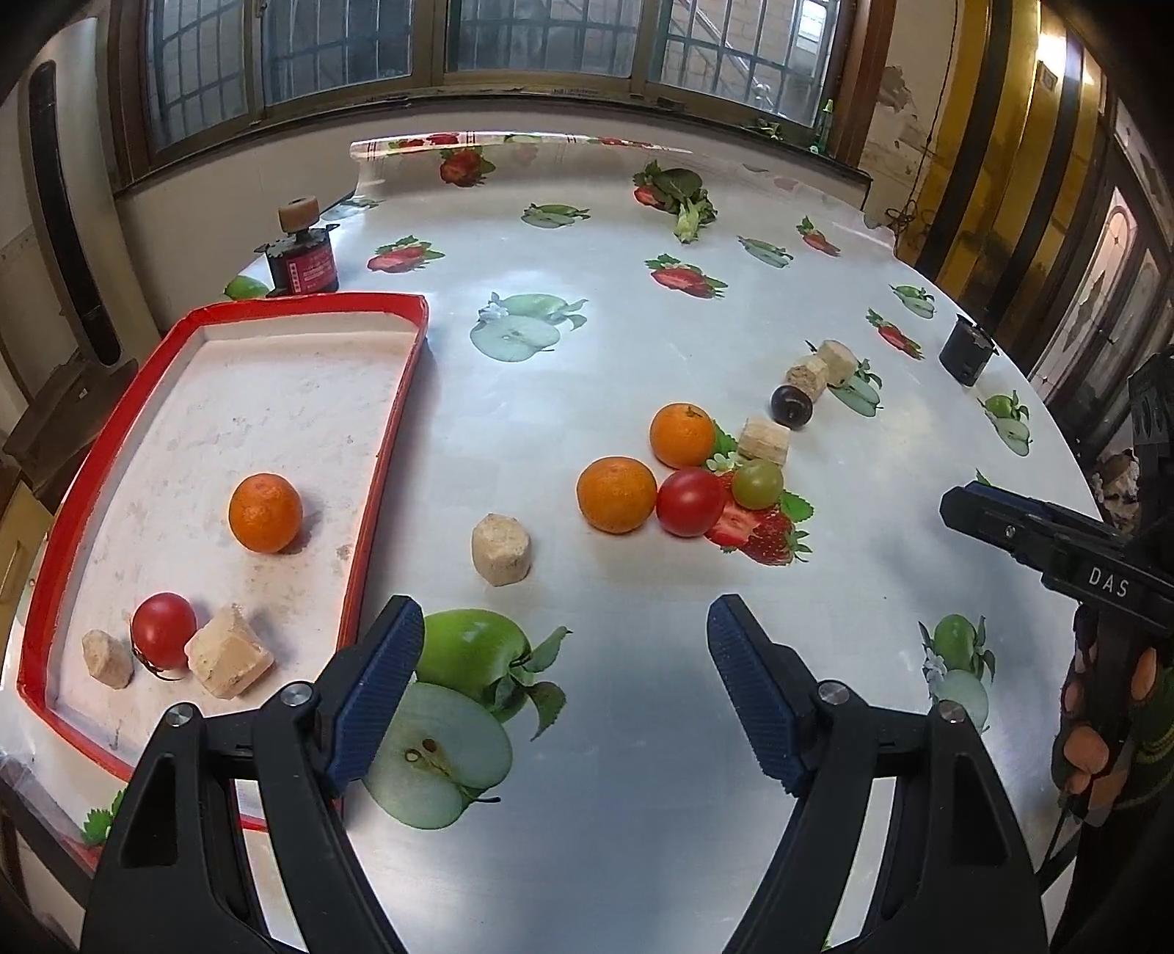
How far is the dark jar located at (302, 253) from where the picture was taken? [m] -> 0.282 m
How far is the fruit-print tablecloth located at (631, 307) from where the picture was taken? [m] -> 0.336 m
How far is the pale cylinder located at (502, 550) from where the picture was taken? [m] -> 0.176 m
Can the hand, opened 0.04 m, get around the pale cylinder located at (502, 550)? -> yep
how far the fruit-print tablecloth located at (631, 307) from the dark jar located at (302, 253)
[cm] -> 27.0 cm
